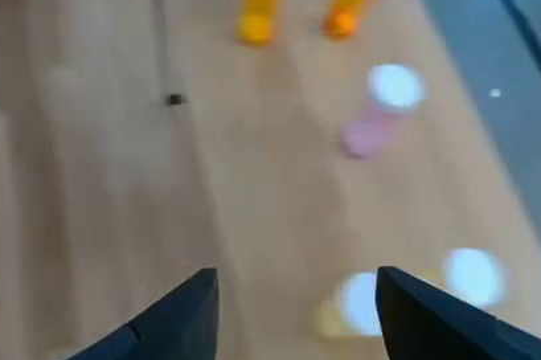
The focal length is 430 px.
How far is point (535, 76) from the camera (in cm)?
167.9
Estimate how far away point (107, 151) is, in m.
0.411
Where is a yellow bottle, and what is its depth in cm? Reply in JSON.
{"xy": [253, 16], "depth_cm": 27.8}
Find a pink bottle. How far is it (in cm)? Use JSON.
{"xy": [394, 84], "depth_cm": 22.2}
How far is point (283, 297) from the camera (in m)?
0.237
